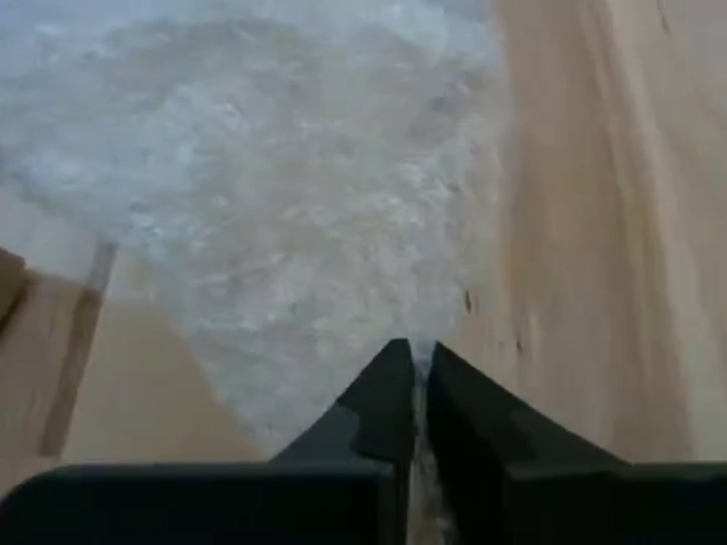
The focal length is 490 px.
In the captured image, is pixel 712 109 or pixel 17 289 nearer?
pixel 712 109

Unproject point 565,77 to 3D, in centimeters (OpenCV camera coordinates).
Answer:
(6.6, -6.3, 15.8)

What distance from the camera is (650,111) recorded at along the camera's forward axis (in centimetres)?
14.4

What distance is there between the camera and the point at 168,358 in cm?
15.4

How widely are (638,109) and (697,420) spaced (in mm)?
91

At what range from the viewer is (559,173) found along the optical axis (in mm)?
144

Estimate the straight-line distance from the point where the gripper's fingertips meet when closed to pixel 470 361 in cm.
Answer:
2.4

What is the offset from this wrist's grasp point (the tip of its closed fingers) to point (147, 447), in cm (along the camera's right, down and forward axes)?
(-7.5, 3.1, 3.3)

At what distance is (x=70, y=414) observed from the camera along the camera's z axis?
6.09 inches

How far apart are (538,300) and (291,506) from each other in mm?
108

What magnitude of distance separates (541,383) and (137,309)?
0.129 meters

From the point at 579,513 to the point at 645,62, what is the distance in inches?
6.23

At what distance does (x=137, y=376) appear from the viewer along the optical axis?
0.154m

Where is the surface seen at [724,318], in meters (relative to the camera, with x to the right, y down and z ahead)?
(0.087, 0.011, 0.115)

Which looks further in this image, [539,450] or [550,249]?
[550,249]

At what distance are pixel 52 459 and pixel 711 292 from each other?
0.626 feet

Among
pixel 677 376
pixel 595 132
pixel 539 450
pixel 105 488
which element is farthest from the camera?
pixel 595 132

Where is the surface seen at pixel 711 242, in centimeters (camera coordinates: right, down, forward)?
(9.0, -0.8, 12.3)

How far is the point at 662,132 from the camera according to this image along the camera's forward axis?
14.0 centimetres

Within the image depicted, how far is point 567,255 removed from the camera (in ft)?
0.435

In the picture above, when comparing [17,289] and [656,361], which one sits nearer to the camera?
[656,361]

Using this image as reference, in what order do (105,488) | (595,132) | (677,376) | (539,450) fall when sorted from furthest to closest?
(595,132), (677,376), (539,450), (105,488)

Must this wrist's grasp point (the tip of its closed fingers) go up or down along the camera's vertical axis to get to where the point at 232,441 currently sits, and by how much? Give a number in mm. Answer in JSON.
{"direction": "down", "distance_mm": 27}

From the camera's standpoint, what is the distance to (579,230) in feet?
0.441

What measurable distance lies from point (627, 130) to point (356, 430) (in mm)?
128

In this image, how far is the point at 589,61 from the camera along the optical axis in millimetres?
158

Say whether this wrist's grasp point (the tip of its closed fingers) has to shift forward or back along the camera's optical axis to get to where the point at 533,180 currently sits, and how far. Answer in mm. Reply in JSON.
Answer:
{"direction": "forward", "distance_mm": 36}
